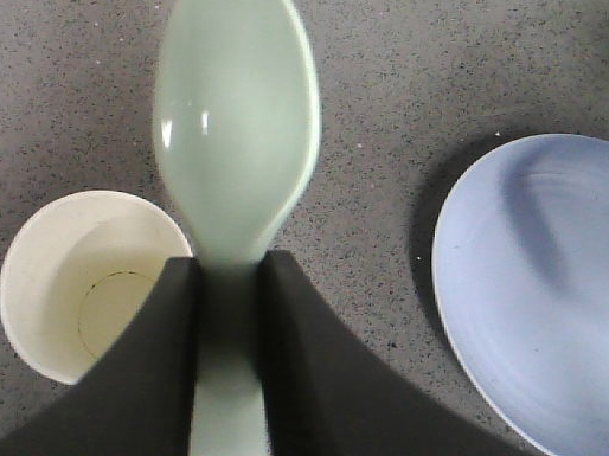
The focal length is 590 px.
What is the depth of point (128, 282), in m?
0.392
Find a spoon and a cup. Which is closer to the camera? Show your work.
Spoon: pixel (235, 111), depth ≈ 11.9 cm
Cup: pixel (82, 265), depth ≈ 34.8 cm
Depths: 11.9 < 34.8
Answer: spoon
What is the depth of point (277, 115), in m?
0.119
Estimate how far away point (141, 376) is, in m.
0.075
